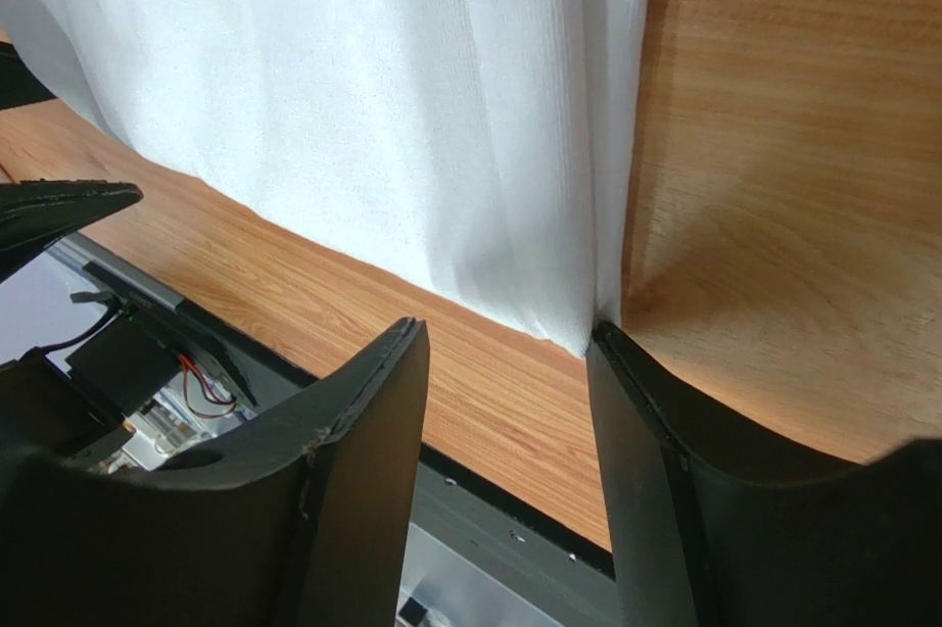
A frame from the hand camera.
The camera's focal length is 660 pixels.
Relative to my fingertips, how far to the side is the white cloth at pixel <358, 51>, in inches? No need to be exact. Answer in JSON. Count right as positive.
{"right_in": -1}
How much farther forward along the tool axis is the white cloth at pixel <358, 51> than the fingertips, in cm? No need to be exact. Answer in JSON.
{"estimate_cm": 3}
